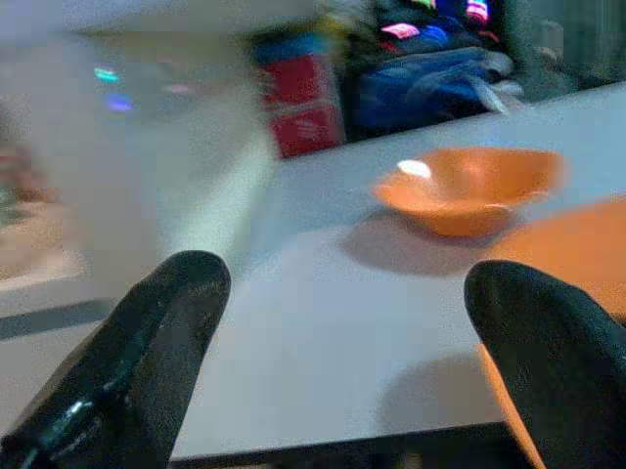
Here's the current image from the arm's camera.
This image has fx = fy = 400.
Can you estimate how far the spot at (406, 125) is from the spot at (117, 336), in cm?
Approximately 97.7 centimeters.
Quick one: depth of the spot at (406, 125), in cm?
Approximately 96.8 centimeters.
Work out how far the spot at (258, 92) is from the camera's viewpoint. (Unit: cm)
Approximately 88.2 centimeters.
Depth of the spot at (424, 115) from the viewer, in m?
Approximately 0.947 meters.
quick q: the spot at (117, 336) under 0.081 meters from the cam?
Yes.
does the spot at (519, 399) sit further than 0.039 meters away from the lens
Yes.
